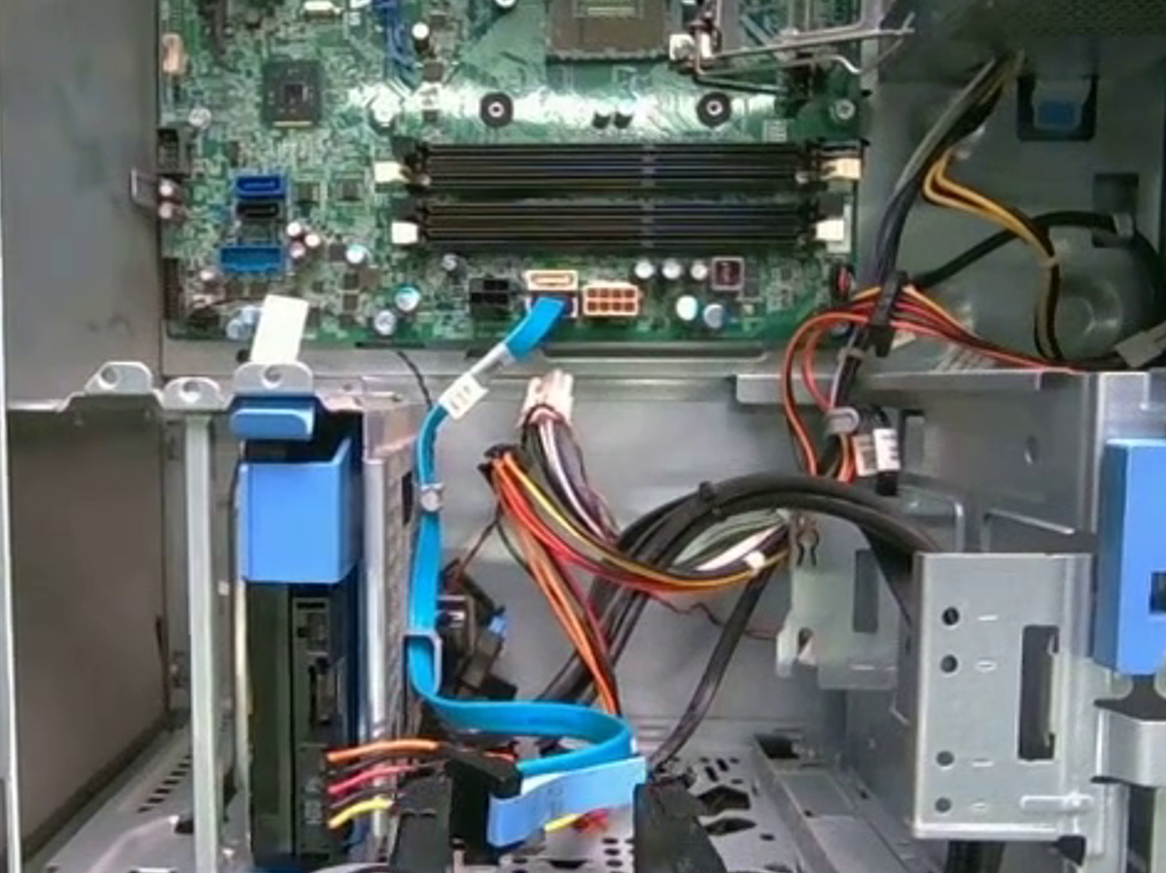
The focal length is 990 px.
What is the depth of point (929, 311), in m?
0.309
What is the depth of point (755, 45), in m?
0.340
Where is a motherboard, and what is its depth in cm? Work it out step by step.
Pixel: (477, 78)
Endpoints: (159, 86), (858, 98)
Size in the image = √((858 − 159)² + (98 − 86)²) = 699 px
True size ≈ 24.9 cm
Distance = focal length × true size / size in the image = 990 × 24.9 / 699 = 35.3 cm
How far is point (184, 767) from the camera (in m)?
0.307
